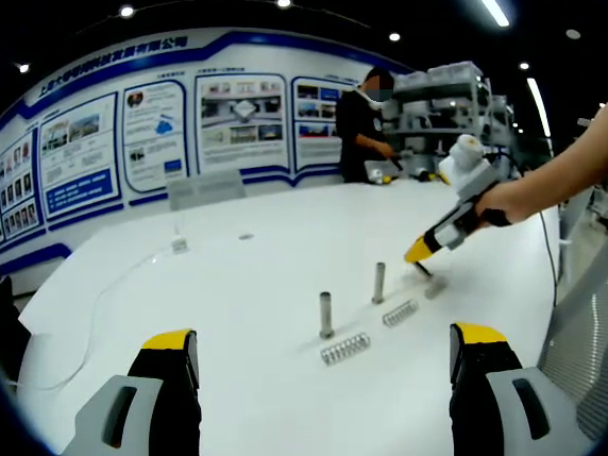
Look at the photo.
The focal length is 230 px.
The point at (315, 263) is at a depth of 408 millimeters.
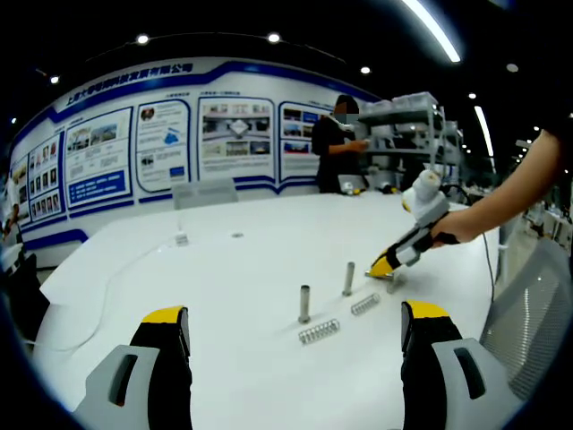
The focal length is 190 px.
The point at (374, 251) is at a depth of 436 millimeters.
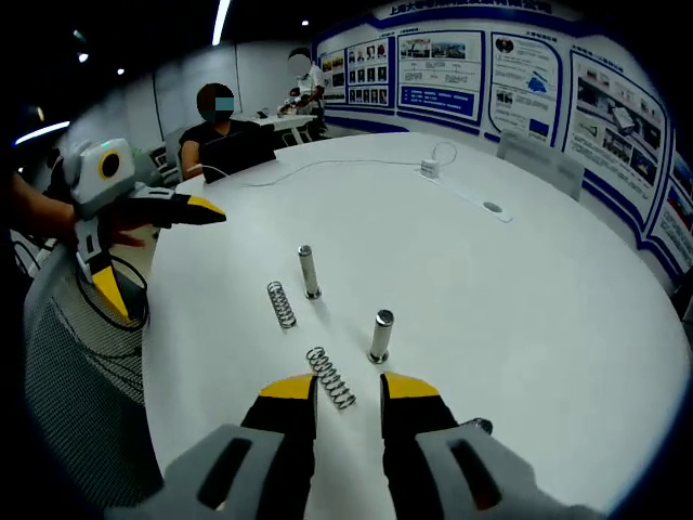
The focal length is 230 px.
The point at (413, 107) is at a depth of 2122 millimeters.
